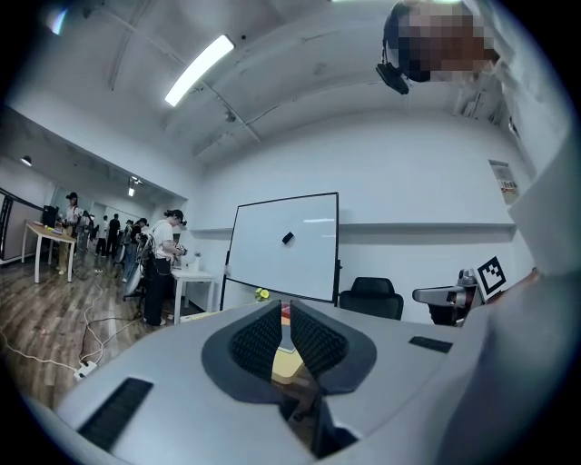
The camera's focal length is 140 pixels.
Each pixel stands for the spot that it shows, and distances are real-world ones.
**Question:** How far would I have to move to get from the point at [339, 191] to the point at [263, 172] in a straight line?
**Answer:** My estimate is 116.5 cm.

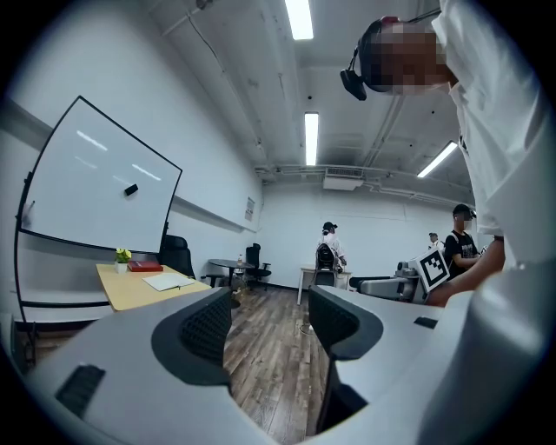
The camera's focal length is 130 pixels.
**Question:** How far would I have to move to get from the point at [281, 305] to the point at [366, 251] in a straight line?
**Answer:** My estimate is 261.1 cm.

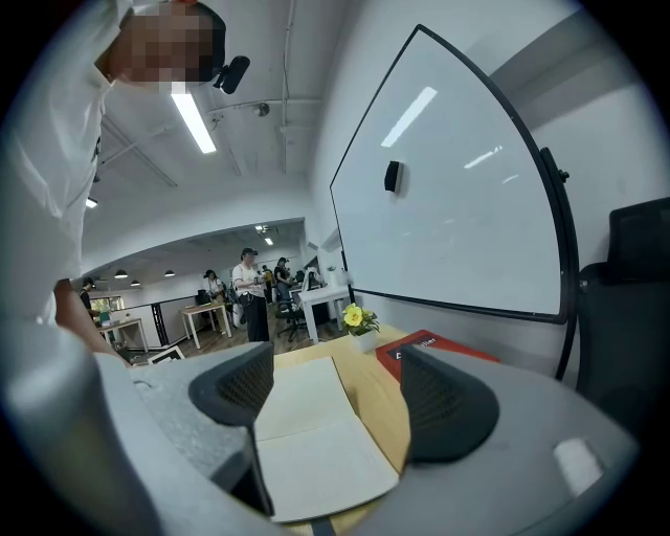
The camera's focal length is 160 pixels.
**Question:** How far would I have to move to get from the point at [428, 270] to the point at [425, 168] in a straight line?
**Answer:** My estimate is 33.4 cm.

